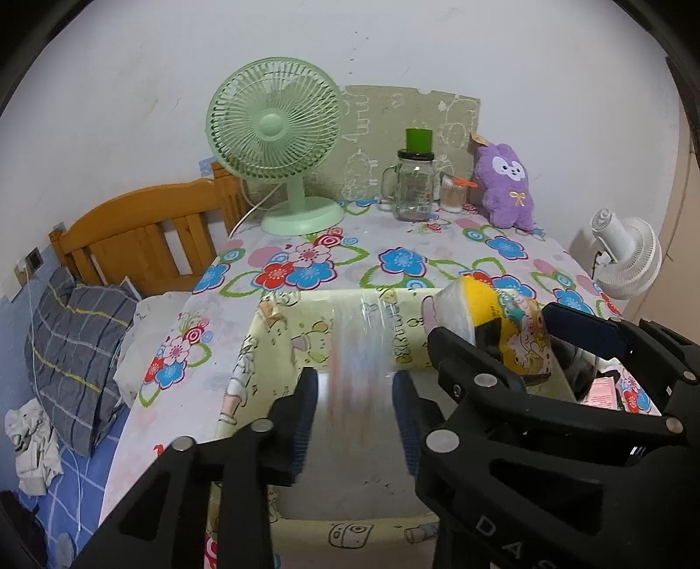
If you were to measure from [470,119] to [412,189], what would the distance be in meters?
0.27

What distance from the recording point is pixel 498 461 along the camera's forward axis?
0.05 metres

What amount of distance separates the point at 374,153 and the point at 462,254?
1.055 ft

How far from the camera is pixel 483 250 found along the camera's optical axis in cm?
42.4

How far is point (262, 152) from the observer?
339 millimetres

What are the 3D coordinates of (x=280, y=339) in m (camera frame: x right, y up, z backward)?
(-0.053, -0.025, -0.192)

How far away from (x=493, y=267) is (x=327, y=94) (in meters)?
0.37

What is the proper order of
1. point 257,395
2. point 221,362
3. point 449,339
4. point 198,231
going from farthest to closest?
1. point 198,231
2. point 221,362
3. point 257,395
4. point 449,339

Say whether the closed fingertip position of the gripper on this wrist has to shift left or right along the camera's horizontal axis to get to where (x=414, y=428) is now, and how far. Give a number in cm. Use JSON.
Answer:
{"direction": "right", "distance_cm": 2.0}

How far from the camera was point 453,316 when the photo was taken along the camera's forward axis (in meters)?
0.11

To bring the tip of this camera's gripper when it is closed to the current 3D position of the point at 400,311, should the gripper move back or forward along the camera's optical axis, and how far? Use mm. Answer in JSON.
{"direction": "forward", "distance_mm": 60}

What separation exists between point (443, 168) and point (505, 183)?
0.522 ft

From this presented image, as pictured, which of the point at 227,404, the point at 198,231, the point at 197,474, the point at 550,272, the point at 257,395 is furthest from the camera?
the point at 198,231

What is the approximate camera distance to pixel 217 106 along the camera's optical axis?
28.2cm

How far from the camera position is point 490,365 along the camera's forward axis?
2.96 inches

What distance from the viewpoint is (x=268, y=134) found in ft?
1.03

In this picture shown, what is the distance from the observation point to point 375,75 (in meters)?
0.42

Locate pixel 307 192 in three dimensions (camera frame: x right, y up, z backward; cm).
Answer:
(-10.8, 27.1, -60.2)

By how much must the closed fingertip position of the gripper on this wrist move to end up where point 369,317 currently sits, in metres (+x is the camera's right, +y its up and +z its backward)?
(0.012, 0.026, -0.060)

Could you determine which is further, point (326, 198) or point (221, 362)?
point (326, 198)

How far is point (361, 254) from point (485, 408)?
36.9 cm

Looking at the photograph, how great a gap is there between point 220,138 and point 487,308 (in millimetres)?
427

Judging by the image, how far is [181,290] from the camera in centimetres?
72.1

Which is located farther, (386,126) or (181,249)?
(181,249)

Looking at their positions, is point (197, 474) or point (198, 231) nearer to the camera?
point (197, 474)

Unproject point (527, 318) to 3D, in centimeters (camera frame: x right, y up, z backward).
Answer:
(8.6, -0.6, -11.2)

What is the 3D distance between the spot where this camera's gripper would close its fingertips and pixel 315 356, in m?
0.09
